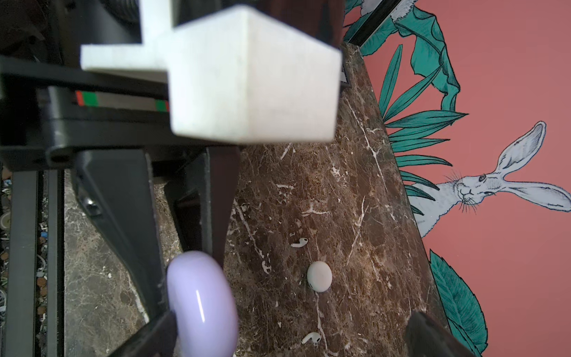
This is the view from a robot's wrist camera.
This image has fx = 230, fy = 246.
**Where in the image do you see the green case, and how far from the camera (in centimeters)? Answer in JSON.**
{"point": null, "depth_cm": null}

**Can you tell how far the lilac case is from the camera, in centimeters? Round it. Answer in JSON.**
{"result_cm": 9}

